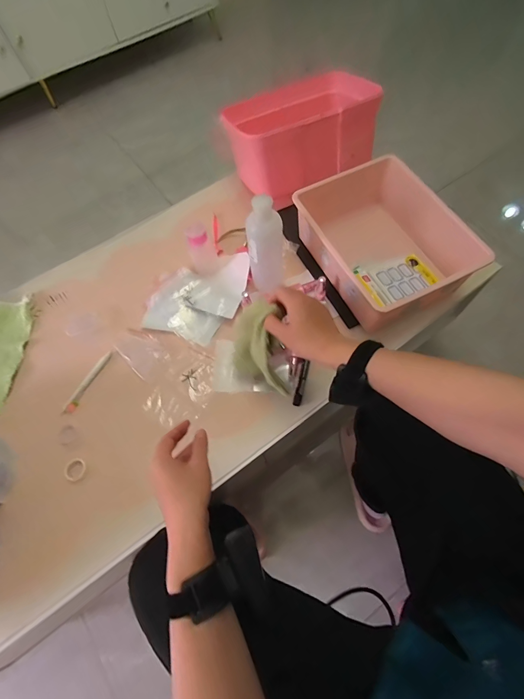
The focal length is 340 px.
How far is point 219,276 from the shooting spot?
68.7 cm

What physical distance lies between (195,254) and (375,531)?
72.5 centimetres

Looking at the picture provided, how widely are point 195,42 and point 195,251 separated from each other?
1.942 metres

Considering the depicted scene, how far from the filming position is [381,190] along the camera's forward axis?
27.67 inches

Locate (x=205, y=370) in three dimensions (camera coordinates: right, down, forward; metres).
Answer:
(-0.108, 0.039, 0.633)

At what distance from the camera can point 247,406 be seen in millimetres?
594

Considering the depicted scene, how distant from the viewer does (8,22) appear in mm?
1389

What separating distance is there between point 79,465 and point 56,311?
337 mm

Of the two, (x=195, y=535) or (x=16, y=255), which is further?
(x=16, y=255)

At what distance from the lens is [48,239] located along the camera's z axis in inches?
56.15

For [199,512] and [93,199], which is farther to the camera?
[93,199]

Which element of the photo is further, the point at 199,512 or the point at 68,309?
the point at 68,309

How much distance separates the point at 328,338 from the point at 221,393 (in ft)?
0.830

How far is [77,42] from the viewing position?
60.99 inches

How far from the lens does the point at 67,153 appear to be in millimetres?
1594

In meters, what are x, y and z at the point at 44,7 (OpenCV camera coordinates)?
(-0.915, -1.442, 1.412)

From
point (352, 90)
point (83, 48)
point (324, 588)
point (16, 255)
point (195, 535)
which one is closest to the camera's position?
point (195, 535)

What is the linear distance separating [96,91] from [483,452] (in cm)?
226.7

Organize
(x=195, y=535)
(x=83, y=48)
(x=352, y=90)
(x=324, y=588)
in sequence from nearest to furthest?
(x=195, y=535)
(x=324, y=588)
(x=352, y=90)
(x=83, y=48)

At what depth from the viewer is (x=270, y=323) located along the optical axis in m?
0.460

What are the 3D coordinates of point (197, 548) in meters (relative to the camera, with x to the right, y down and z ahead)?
(-0.064, 0.196, 0.329)

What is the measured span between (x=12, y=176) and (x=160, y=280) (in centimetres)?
144.1

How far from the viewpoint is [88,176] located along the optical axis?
1501mm
